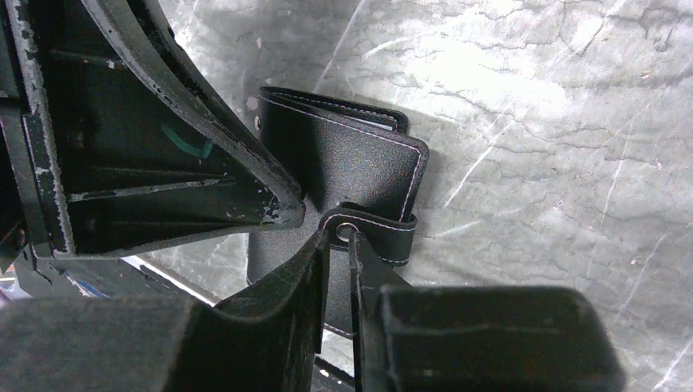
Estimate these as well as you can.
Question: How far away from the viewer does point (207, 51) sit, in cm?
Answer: 18.0 centimetres

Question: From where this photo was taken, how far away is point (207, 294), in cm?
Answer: 24.2 centimetres

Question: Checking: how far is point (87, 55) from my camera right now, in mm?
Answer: 91 millimetres

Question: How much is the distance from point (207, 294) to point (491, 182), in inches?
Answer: 7.8 inches

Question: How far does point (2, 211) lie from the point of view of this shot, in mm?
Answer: 95 millimetres

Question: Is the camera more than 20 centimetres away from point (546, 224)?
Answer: no

